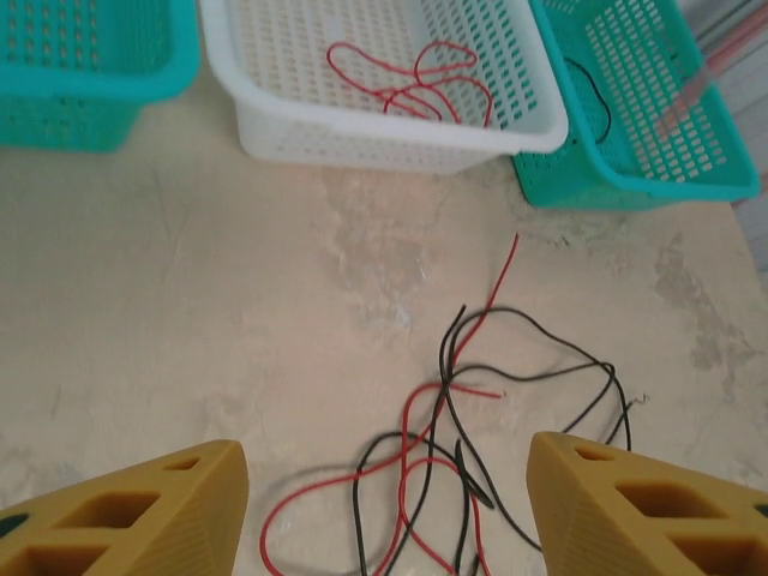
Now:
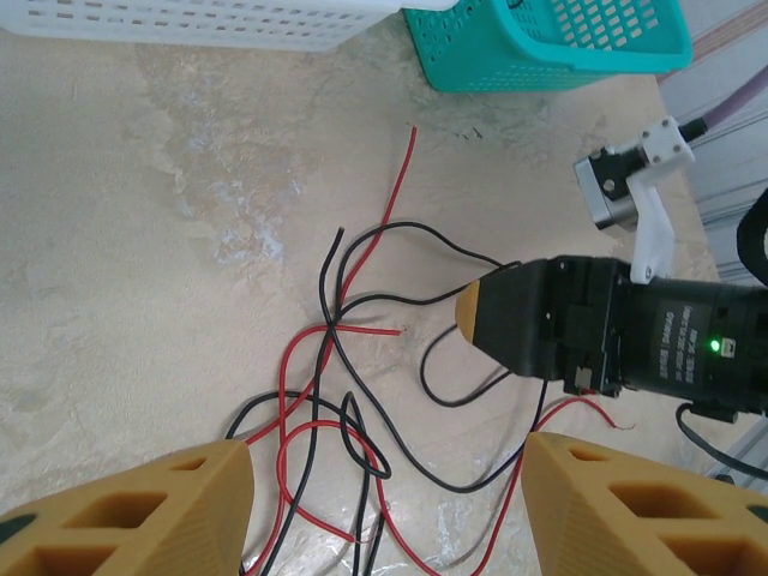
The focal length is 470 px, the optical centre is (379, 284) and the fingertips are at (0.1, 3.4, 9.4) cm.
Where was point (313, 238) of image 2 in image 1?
[433, 314]
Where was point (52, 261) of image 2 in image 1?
[257, 309]
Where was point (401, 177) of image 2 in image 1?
[504, 271]
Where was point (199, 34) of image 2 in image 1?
[362, 160]
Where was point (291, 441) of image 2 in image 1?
[410, 472]
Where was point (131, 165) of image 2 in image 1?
[312, 247]
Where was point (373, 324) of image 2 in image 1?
[477, 388]
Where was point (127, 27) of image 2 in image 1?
[318, 155]
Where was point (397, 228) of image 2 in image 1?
[498, 312]
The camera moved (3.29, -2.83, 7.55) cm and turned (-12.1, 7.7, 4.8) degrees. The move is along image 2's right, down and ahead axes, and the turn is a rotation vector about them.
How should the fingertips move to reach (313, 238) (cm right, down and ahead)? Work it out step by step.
Same point in image 1: (433, 314)
Lens distortion: small
Without the rotation = (433, 314) rotated by (12.1, -7.7, -4.8) degrees = (368, 212)
Parallax in x = 368 - 313 = 55 px
Pixels from centre = 368 - 379 = -11 px
Depth = (focal length × move right - pixels from centre × move ahead) / parallax = (470 × 3.29 - (-11) × 7.55) / 55 = (1546.3 - (-83.05)) / 55 = 1629.35 / 55 = 29.6 cm
Right of the camera = (x - centre x) × depth / focal length = (313 - 379) × 29.6 / 470 = -4.2 cm
Down from the camera = (y - centre y) × depth / focal length = (238 - 284) × 29.6 / 470 = -2.9 cm
Offset = (right, down, depth) - fingertips = (-4.2, -2.9, 29.6) - (0.1, 3.4, 9.4) = (-4.3, -6.3, 20.2) cm
Between the fingers? no
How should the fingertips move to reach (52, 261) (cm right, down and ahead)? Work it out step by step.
Same point in image 1: (257, 309)
Lens distortion: small
Without the rotation = (257, 309) rotated by (12.1, -7.7, -4.8) degrees = (184, 221)
Parallax in x = 184 - 52 = 132 px
Pixels from centre = 184 - 379 = -195 px
Depth = (focal length × move right - pixels from centre × move ahead) / parallax = (470 × 3.29 - (-195) × 7.55) / 132 = (1546.3 - (-1472.25)) / 132 = 3018.55 / 132 = 22.9 cm
Right of the camera ≈ -16.2 cm
Down from the camera ≈ -1.2 cm
Offset = (right, down, depth) - fingertips = (-16.2, -1.2, 22.9) - (0.1, 3.4, 9.4) = (-16.3, -4.6, 13.5) cm
Between the fingers? no
